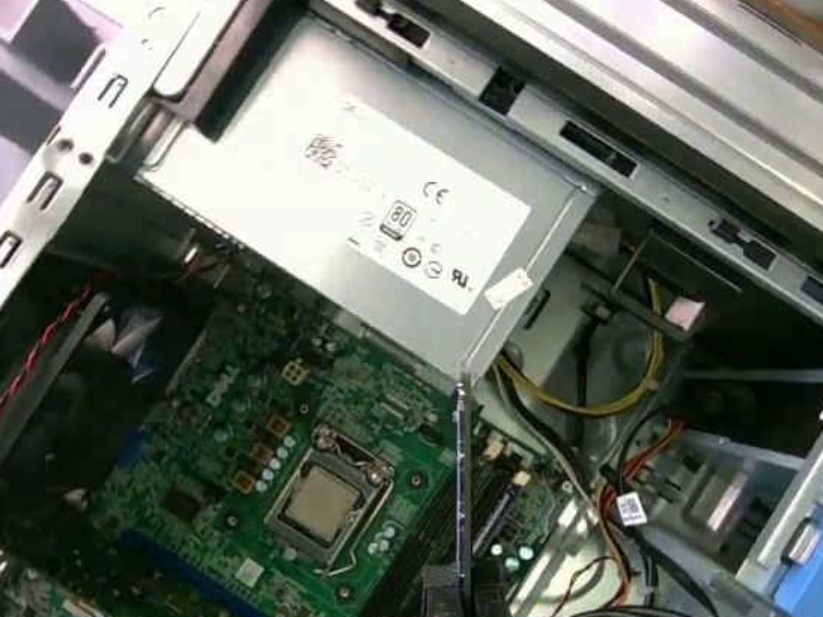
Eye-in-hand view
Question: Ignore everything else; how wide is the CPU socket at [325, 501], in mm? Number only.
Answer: 47

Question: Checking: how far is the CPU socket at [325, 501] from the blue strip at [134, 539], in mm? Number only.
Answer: 107

